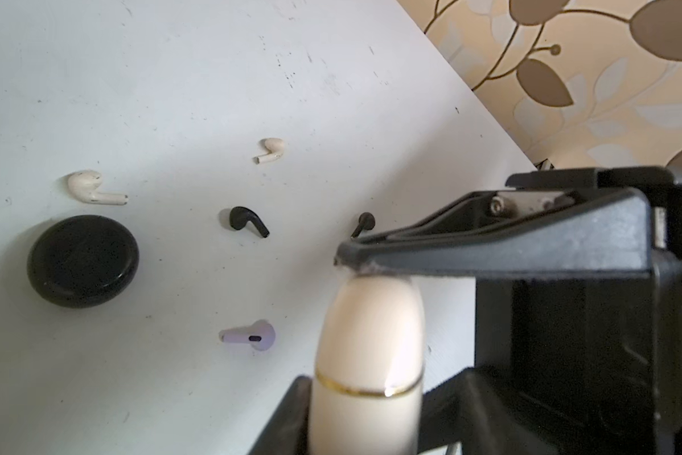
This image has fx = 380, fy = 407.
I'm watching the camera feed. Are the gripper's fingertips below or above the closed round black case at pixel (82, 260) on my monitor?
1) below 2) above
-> 1)
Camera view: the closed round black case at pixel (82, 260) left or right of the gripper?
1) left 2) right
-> 1)
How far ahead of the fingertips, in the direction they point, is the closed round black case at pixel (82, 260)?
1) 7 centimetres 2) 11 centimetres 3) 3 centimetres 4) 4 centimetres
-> 2)
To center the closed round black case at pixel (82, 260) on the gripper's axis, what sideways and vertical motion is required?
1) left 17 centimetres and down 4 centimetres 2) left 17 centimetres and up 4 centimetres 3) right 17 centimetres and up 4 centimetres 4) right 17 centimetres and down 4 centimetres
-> 1)
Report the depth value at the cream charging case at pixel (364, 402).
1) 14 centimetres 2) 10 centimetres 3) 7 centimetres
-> 3)
